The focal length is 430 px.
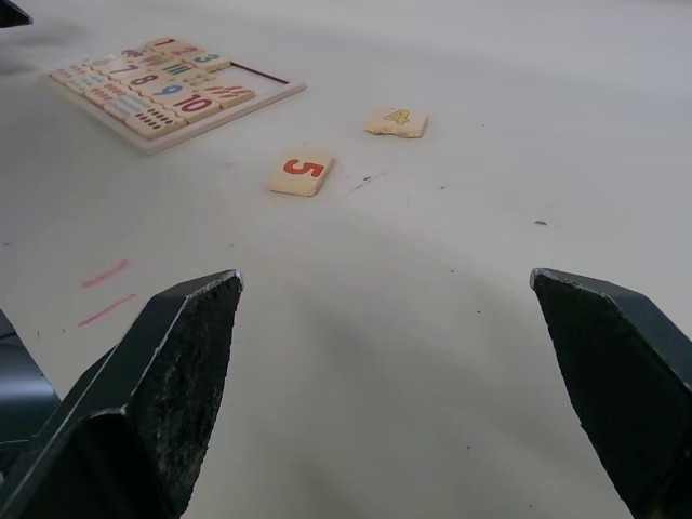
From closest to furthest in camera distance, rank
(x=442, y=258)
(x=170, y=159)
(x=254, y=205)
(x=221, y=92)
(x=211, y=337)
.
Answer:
(x=211, y=337) → (x=442, y=258) → (x=254, y=205) → (x=170, y=159) → (x=221, y=92)

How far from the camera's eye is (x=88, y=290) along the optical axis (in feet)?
0.580

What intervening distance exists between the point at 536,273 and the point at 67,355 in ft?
0.528

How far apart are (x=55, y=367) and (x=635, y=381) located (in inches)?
6.85

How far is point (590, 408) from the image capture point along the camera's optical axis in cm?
7.8

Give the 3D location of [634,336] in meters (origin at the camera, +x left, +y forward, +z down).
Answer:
(-0.048, 0.067, 0.014)

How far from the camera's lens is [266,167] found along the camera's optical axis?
0.240 m

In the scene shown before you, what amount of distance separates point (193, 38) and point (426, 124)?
282 mm

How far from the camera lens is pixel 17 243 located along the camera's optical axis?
199 mm

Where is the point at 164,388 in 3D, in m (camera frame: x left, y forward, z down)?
(0.027, 0.063, 0.021)

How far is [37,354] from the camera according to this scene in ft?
0.506

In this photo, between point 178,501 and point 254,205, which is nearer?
point 178,501

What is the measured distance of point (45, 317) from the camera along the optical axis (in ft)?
0.546

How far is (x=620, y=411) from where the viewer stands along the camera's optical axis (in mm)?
70

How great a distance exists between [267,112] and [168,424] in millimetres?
258

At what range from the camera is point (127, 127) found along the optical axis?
11.05 inches

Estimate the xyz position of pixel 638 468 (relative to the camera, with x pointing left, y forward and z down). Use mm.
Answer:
(-48, 65, 35)

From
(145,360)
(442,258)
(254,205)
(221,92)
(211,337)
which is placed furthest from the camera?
(221,92)

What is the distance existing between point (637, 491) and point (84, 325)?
17.7cm

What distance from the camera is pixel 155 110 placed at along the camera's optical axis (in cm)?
29.0

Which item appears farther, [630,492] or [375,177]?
[375,177]

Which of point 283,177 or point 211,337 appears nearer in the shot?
point 211,337

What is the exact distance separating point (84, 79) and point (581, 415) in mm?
409
